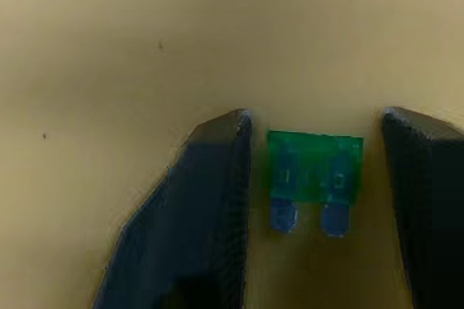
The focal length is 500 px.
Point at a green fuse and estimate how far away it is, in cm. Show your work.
Pixel: (314, 160)
Edges: (267, 180), (358, 188)
Span in the image = √((358 − 267)² + (188 − 180)²) = 91 px
Physical span ≈ 1.6 cm
Depth = focal length × physical span ÷ span in the image = 500 × 1.6 ÷ 91 = 8.8 cm
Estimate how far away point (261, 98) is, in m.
0.10
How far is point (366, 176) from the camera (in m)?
0.09
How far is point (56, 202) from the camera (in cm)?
9.3
